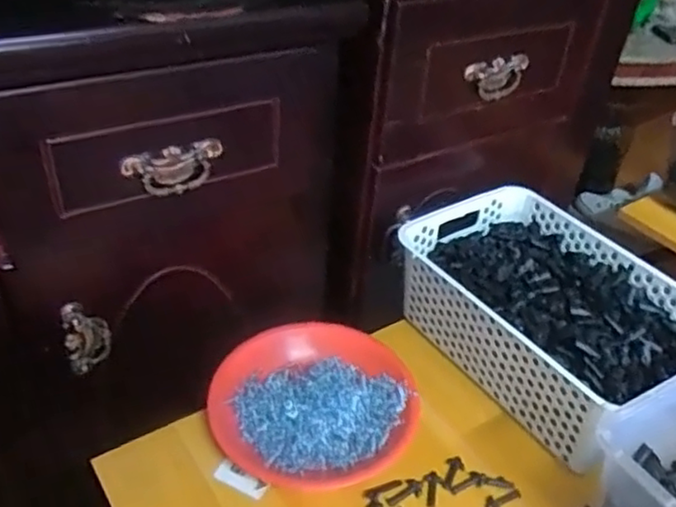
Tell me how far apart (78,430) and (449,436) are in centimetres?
38.3

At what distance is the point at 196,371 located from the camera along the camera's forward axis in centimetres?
71.2

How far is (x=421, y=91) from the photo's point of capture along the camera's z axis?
0.678 meters

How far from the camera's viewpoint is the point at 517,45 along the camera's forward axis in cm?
70.2

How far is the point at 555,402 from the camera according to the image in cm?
58.7

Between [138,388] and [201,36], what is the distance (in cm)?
36.9

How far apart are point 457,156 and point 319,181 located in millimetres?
173

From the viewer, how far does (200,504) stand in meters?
0.564

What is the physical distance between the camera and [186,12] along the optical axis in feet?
1.691

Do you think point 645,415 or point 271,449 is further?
point 271,449

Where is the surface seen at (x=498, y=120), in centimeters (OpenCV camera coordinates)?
(18.6, -15.4, 76.1)

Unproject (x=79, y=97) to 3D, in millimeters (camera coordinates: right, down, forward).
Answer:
(-198, -120, 523)

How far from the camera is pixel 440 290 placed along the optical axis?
66.9 cm

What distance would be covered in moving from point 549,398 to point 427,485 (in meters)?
0.135

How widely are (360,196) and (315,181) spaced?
5.1 centimetres

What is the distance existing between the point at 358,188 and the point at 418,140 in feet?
0.274

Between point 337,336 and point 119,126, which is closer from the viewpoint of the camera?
point 119,126

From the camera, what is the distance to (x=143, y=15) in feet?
1.658

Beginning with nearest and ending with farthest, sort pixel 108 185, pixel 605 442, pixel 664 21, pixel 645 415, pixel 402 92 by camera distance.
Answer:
1. pixel 605 442
2. pixel 645 415
3. pixel 108 185
4. pixel 402 92
5. pixel 664 21

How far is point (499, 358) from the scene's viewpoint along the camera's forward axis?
0.630 m

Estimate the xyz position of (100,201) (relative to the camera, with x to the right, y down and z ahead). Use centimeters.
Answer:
(-20.3, -4.4, 58.4)

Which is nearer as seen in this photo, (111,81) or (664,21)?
(111,81)

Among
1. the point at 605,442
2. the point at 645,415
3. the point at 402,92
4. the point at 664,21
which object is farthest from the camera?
the point at 664,21
